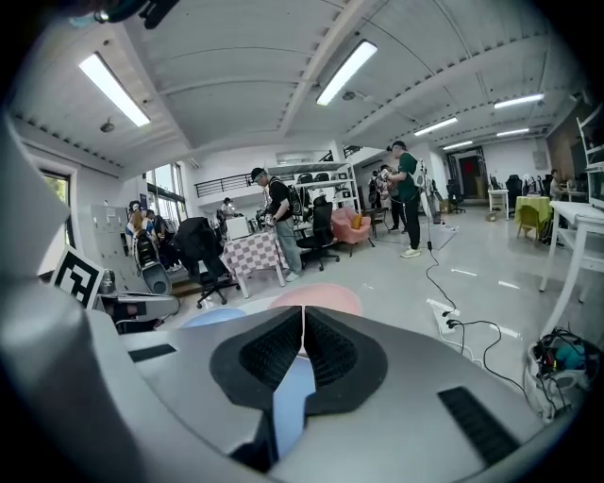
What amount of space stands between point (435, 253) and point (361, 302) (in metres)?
1.445

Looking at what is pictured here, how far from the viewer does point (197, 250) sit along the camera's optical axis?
1.384 meters

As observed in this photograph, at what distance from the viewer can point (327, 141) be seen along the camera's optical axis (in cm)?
321.5

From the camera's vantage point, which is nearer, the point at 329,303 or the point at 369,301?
the point at 329,303

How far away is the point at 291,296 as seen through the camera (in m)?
0.434

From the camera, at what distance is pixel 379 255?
2.093 metres

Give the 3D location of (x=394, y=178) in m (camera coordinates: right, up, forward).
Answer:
(1.245, 0.797, 1.711)

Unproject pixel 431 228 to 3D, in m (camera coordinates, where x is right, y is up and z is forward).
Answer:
(2.872, 0.172, 2.614)

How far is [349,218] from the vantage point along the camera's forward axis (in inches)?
110.74

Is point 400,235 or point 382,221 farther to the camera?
point 382,221

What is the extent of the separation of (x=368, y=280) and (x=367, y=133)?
384.7 cm

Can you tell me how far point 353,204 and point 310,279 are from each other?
234.4cm

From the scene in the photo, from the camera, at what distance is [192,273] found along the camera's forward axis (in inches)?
58.91

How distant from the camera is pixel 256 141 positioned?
259.0 cm

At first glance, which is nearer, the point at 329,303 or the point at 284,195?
the point at 329,303

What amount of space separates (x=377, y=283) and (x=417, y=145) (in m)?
5.276

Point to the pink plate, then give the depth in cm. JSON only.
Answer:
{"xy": [316, 297], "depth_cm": 41.0}

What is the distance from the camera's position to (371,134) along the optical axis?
328.4cm
